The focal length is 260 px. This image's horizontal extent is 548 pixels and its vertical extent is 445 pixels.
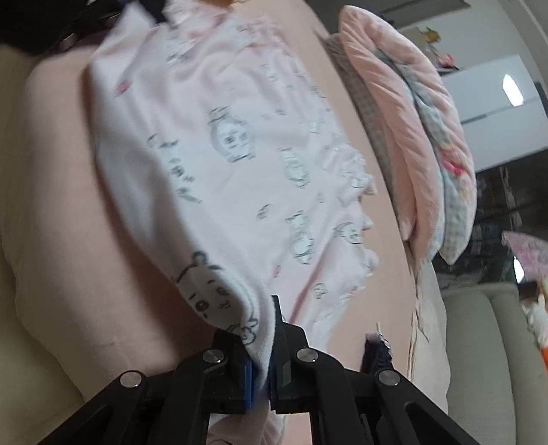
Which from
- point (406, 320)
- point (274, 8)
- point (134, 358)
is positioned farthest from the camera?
point (406, 320)

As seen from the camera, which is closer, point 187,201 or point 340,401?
point 340,401

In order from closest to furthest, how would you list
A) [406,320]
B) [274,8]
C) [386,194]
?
1. [274,8]
2. [406,320]
3. [386,194]

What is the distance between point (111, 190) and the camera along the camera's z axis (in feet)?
0.317

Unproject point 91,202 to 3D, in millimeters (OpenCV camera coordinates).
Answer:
(-75, -9, 91)

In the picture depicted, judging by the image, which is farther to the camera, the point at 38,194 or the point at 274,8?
the point at 274,8

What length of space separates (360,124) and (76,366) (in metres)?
0.856

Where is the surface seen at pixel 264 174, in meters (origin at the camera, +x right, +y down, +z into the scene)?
(-0.007, -0.036, 0.201)

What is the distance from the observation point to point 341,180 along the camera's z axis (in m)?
0.333

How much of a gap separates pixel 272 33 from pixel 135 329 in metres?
0.397

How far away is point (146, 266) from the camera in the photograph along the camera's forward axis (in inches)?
4.11

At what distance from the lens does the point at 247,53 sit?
0.751 feet

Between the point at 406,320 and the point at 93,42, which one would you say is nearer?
the point at 93,42

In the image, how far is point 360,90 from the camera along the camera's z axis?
836mm

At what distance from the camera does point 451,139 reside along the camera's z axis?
70.9cm

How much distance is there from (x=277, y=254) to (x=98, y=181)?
124 millimetres

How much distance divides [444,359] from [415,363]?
0.394 metres

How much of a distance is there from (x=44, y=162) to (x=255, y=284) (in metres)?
0.100

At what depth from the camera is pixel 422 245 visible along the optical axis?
0.746 m

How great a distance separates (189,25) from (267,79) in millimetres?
112

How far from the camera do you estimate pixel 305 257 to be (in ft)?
0.683

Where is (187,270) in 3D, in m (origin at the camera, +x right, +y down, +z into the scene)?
(-0.030, 0.017, 0.089)

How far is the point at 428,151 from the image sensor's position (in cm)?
70.7
